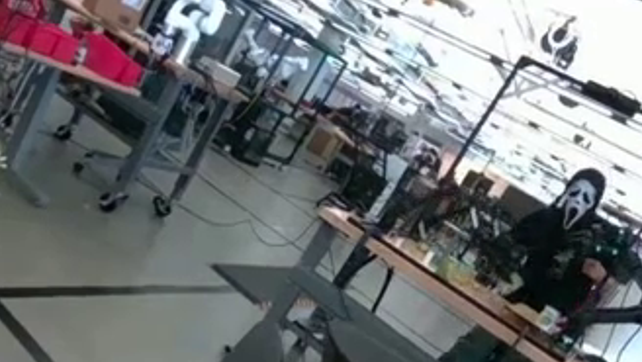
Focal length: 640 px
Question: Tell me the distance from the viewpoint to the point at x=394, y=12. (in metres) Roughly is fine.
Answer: 5.4

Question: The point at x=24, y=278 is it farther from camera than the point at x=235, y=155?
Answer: no

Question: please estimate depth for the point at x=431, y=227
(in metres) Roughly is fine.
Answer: 2.9

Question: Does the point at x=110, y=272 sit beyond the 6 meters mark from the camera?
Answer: no

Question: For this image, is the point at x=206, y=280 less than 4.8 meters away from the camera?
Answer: yes

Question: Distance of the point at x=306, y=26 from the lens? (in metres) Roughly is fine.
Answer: 5.7

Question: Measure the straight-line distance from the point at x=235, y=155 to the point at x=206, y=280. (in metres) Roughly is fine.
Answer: 2.1

